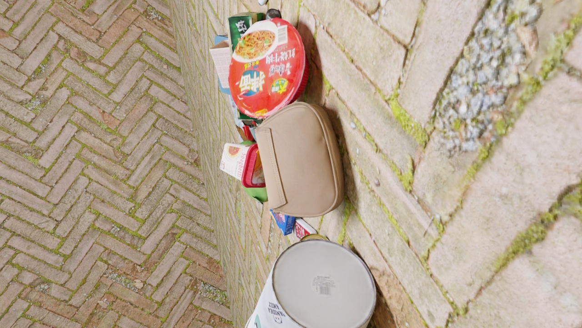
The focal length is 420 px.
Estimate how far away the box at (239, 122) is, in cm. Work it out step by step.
Edges: (228, 95), (252, 143)
Real span ~ 17.1 cm
Span in pixels = sqrt((252 - 228)**2 + (143 - 95)**2) = 54 px
Depth = focal length * real span / span in pixels = 420 * 17.1 / 54 = 133.0 cm
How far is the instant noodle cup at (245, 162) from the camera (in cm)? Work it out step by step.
Edges: (219, 167), (262, 167)
Real span ~ 11.3 cm
Span in pixels = 262 - 219 = 43 px
Depth = focal length * real span / span in pixels = 420 * 11.3 / 43 = 110.4 cm
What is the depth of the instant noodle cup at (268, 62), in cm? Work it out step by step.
Edges: (267, 19), (266, 117)
Real span ~ 19.2 cm
Span in pixels = sqrt((267 - 266)**2 + (117 - 19)**2) = 98 px
Depth = focal length * real span / span in pixels = 420 * 19.2 / 98 = 82.3 cm
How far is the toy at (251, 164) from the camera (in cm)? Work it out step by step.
Edges: (246, 125), (259, 202)
Real span ~ 23.2 cm
Span in pixels = sqrt((259 - 246)**2 + (202 - 125)**2) = 78 px
Depth = focal length * real span / span in pixels = 420 * 23.2 / 78 = 124.9 cm
